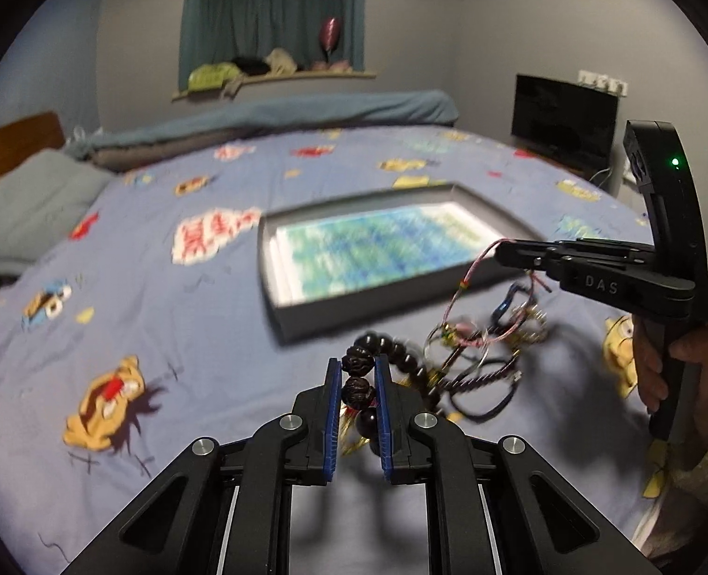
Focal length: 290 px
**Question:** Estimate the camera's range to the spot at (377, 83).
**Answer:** 199.4 centimeters

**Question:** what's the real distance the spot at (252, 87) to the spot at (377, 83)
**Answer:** 102.4 centimeters

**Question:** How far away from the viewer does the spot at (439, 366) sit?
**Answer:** 20.1 centimeters

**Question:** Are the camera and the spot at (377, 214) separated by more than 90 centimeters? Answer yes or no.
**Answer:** no

